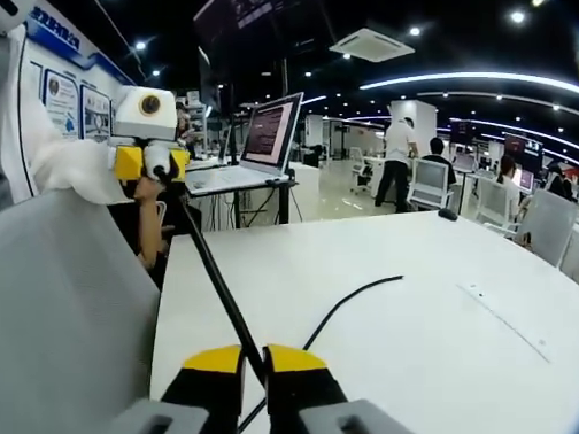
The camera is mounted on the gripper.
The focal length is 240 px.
I want to know how far point [247, 316] is from the camera.
[A] 0.15 metres [B] 0.03 metres [C] 0.07 metres [D] 0.34 metres
=> [D] 0.34 metres
How far is it from point [412, 99] over to point [90, 121]?
[A] 3.49 metres [B] 6.60 metres
=> [B] 6.60 metres
please estimate depth for point [90, 121]
[A] 0.25 metres [B] 0.49 metres [C] 0.96 metres [D] 1.89 metres
=> [D] 1.89 metres
